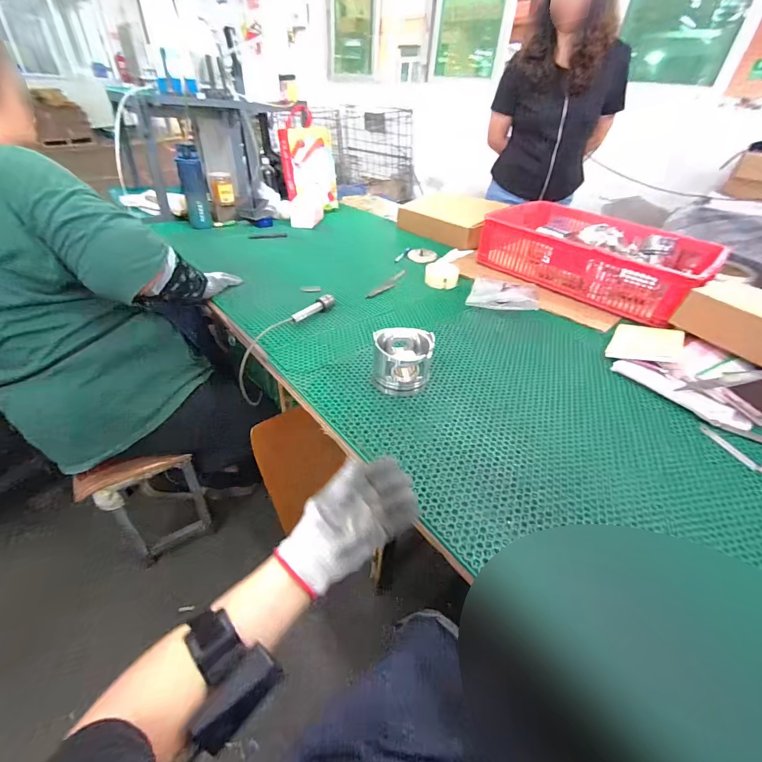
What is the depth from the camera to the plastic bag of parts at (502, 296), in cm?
100.1
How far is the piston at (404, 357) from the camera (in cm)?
72.0
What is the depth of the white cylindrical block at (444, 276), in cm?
111.4
